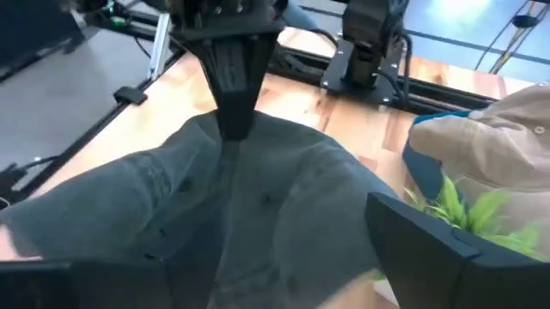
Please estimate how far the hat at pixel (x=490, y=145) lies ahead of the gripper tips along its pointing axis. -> 17.3 centimeters in the pointing direction.
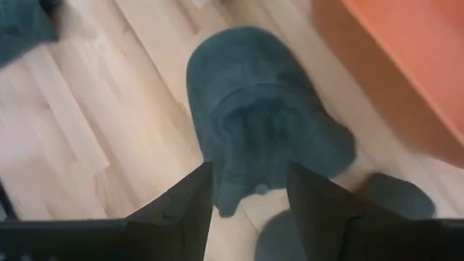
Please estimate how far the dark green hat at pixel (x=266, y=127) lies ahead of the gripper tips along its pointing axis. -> 14.9 centimeters in the pointing direction.
